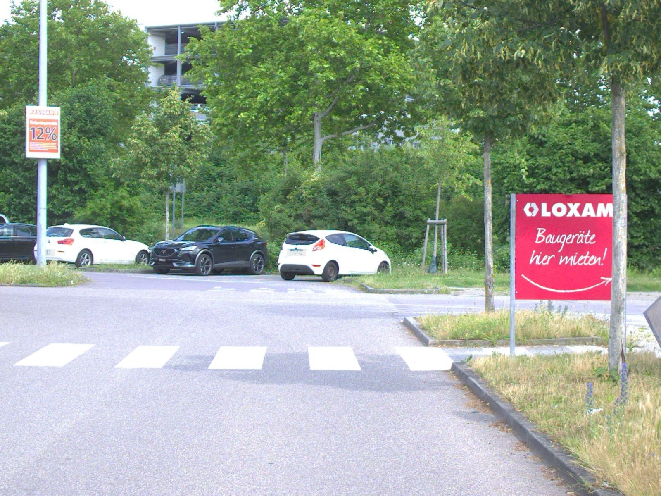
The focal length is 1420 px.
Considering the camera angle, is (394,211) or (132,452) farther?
(394,211)

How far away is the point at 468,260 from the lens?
1650 inches

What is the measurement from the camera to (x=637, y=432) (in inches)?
319

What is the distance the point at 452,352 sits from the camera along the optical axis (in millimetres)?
16011

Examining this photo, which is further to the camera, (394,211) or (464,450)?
(394,211)

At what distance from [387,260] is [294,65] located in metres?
19.3

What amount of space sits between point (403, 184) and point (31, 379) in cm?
3647

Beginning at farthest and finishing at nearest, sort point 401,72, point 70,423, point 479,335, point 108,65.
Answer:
point 108,65 → point 401,72 → point 479,335 → point 70,423

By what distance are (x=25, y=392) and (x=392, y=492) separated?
201 inches

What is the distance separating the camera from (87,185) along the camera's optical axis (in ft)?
186

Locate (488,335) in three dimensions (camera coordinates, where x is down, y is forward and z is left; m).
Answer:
(1.02, 16.72, -1.87)

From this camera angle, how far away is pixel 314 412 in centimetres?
1111

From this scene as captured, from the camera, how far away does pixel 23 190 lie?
57972 millimetres

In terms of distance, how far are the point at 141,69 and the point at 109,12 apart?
138 inches

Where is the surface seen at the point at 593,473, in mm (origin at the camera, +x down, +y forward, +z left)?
(1261, 8022, -1488)

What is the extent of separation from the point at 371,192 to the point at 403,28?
12275 mm

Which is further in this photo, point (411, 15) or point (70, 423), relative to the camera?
point (411, 15)

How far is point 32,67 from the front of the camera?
65363 millimetres

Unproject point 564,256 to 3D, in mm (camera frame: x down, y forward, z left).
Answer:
(79, 13352, -2207)

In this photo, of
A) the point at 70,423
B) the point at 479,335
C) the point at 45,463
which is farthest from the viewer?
the point at 479,335

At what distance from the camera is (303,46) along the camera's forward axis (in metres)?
59.0

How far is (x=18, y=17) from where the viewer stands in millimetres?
65172

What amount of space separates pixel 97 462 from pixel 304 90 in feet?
171
